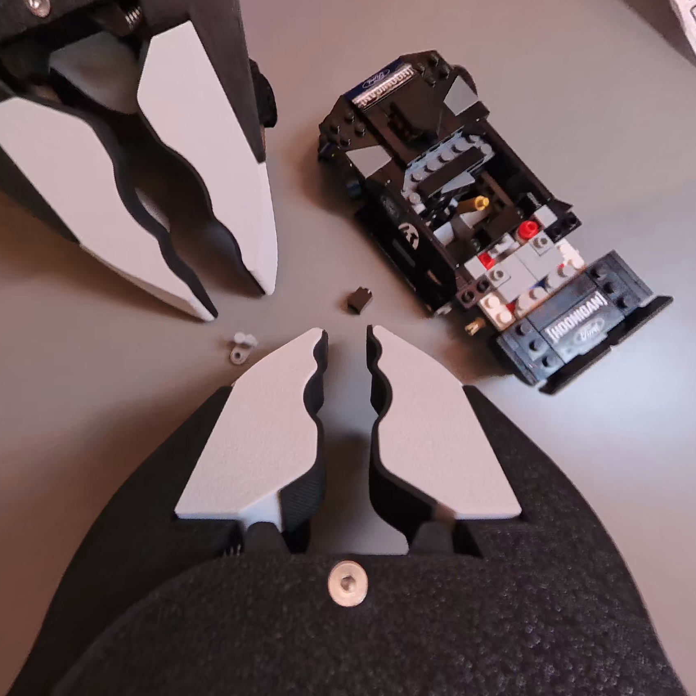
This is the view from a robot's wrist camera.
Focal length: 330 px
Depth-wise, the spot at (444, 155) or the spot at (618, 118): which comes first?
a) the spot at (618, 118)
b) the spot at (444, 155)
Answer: b)
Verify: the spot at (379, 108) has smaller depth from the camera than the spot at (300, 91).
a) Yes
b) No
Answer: a)
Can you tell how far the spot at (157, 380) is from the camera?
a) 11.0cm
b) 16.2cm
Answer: b)
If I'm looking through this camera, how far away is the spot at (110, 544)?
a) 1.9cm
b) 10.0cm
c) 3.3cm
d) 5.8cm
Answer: d)
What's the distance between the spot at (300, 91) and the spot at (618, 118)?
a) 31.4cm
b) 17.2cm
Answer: b)
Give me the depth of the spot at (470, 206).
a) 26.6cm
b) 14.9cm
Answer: b)
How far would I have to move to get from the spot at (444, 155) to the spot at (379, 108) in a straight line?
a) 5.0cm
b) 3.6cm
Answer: b)
